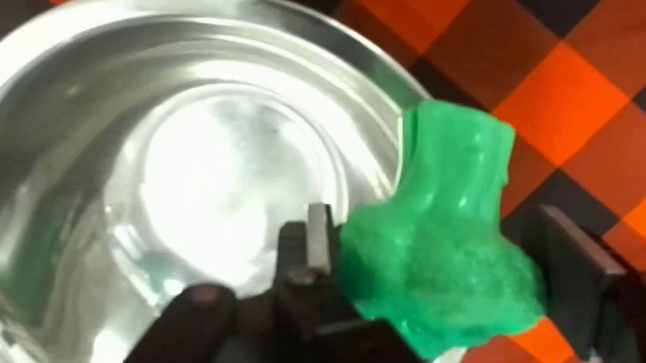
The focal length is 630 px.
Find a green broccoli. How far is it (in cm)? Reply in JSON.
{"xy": [441, 257], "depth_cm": 13.7}
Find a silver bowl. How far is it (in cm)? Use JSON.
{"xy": [15, 197], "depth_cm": 23.4}
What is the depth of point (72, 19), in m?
0.188
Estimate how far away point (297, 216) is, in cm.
27.5
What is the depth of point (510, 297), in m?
0.136
